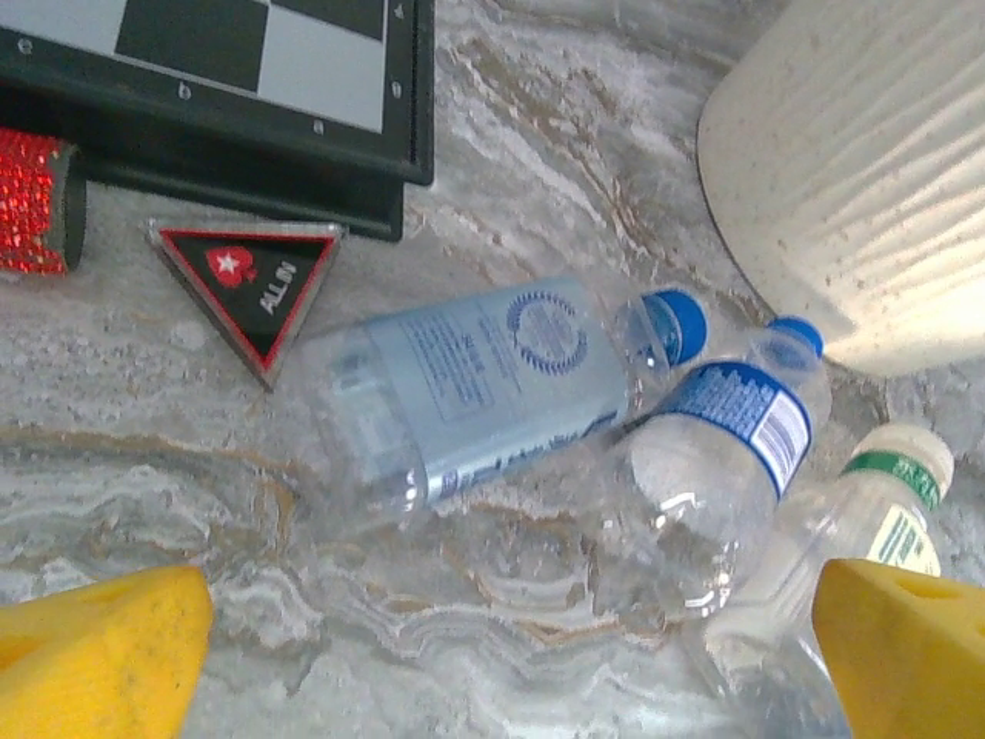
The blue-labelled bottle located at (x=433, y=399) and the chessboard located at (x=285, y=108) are 110mm apart.
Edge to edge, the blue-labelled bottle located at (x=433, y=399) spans 53mm.
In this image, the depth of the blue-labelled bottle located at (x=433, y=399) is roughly 165mm.
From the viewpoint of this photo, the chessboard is 194mm away.
